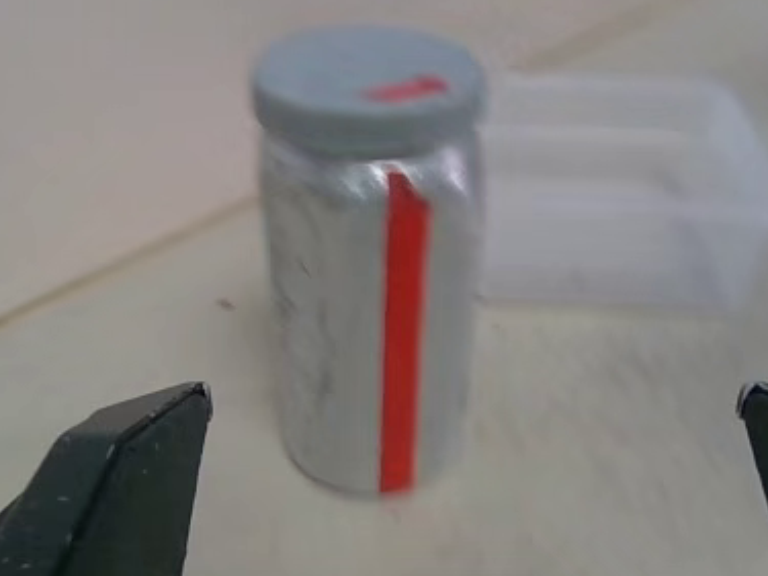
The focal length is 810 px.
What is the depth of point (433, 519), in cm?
20.8
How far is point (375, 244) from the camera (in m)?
0.162
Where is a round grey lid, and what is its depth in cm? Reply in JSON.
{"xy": [371, 93], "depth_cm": 15.5}
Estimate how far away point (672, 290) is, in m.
0.278
